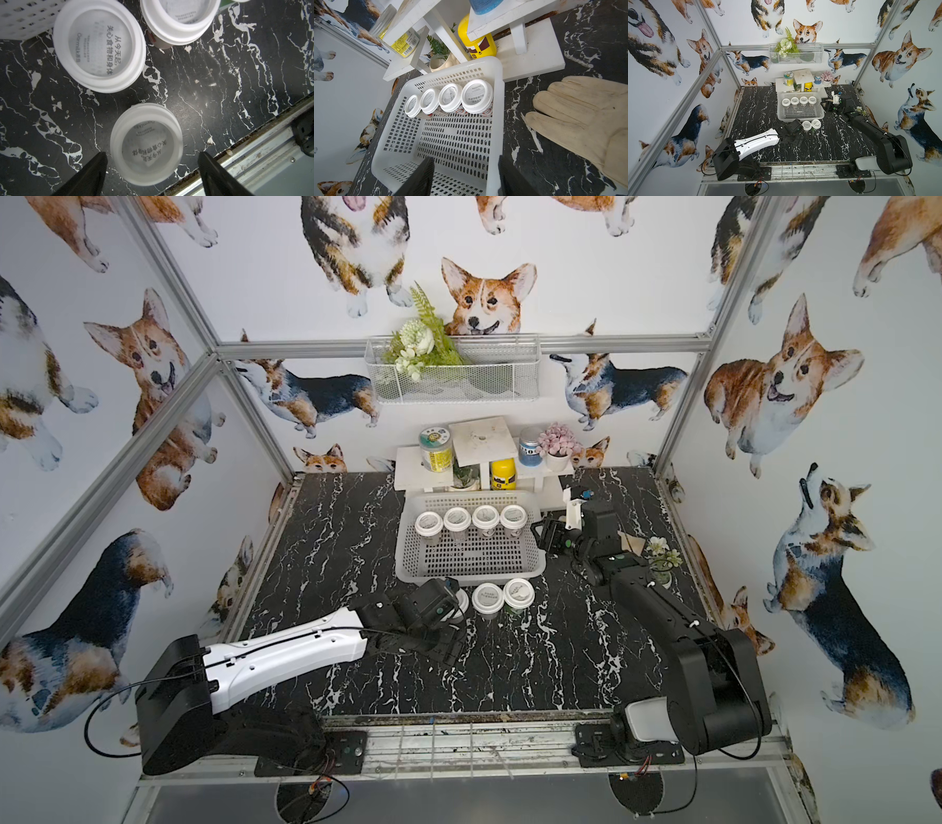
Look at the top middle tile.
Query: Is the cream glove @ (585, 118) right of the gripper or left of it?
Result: Right!
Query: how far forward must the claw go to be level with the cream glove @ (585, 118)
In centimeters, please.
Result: 9.0 cm along the approach axis.
